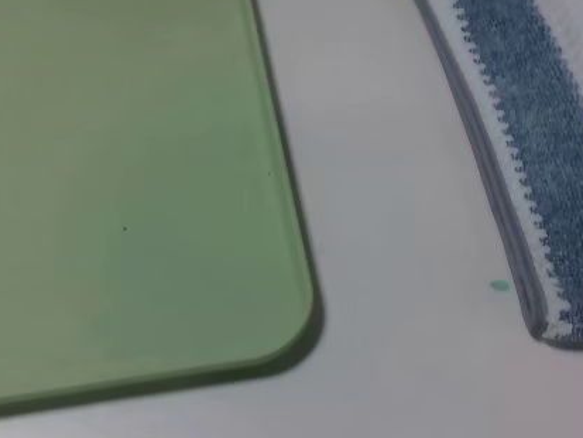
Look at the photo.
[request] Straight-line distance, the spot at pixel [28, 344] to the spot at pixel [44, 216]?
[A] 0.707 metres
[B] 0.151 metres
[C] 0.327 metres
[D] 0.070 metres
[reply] D
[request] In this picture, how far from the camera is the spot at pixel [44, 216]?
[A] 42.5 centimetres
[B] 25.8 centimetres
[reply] A
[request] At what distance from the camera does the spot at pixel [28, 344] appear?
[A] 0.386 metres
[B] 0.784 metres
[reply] A
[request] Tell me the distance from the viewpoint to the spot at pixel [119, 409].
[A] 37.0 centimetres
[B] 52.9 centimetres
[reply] A
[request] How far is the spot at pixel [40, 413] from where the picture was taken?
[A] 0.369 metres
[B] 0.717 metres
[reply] A
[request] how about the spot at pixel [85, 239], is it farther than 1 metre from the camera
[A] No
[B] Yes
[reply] A
